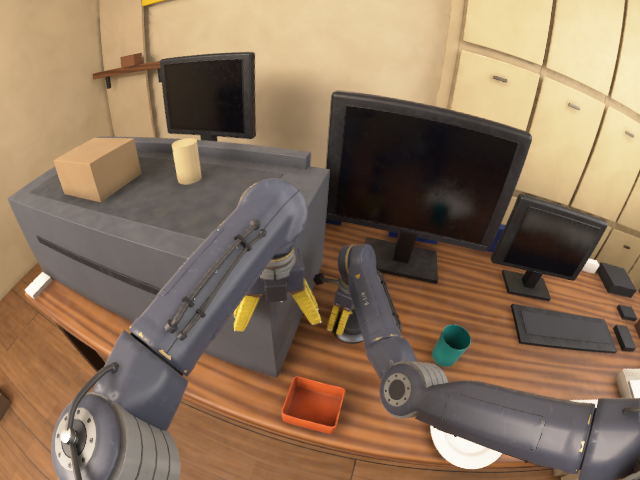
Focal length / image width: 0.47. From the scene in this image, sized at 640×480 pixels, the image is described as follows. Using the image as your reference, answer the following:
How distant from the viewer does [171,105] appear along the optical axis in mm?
1491

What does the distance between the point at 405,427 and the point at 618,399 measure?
1.775 feet

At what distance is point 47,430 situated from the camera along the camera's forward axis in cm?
95.6

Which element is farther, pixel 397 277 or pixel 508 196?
pixel 397 277

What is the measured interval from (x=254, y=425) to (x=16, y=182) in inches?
107.70

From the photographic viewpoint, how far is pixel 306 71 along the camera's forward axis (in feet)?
6.508

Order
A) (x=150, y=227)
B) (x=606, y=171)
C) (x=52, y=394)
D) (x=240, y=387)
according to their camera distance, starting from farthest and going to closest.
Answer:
1. (x=606, y=171)
2. (x=52, y=394)
3. (x=240, y=387)
4. (x=150, y=227)

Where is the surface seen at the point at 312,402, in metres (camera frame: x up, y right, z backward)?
(-0.411, -0.019, -0.694)

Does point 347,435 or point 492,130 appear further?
point 492,130

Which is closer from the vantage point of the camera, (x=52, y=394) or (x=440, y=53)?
(x=52, y=394)

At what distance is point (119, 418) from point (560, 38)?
245.3 centimetres

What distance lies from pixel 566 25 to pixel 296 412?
2.479 meters

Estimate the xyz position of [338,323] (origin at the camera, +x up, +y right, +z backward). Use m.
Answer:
(-0.245, 0.054, -0.867)

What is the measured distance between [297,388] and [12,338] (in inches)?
91.15

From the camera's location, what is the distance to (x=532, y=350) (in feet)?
2.666

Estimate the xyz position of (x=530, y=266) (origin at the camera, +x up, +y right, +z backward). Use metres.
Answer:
(-0.102, 0.813, -0.975)

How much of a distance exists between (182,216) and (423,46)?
1.905m

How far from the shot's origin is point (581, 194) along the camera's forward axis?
1.738m

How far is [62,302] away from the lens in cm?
83.7

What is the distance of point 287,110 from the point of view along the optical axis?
86.72 inches

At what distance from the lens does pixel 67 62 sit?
1.735m

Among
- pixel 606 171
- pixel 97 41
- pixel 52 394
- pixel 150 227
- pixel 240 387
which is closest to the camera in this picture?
pixel 150 227

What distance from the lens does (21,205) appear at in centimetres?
67.9
